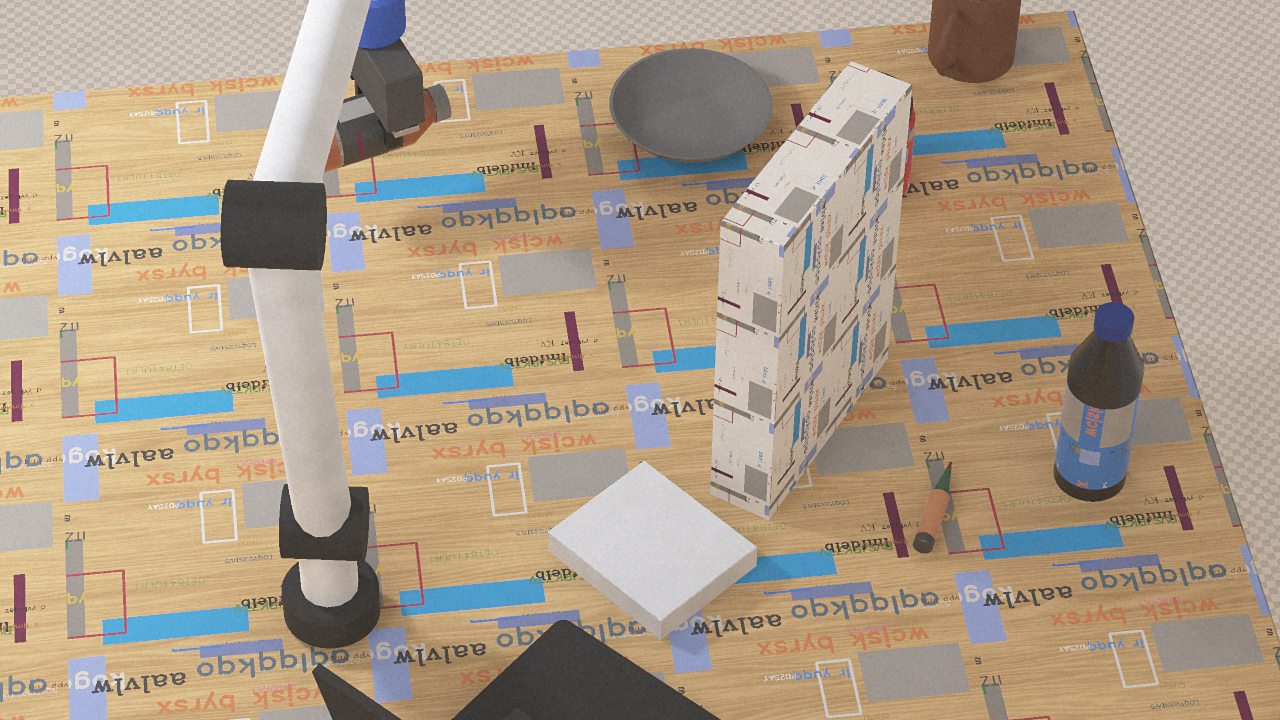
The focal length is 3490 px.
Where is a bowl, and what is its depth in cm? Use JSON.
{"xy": [690, 104], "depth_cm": 308.2}
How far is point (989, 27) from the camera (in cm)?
306.4
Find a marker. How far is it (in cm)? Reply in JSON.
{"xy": [933, 514], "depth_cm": 274.5}
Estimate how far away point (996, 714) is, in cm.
263.1
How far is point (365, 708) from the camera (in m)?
2.375
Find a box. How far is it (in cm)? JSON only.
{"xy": [807, 288], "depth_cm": 261.9}
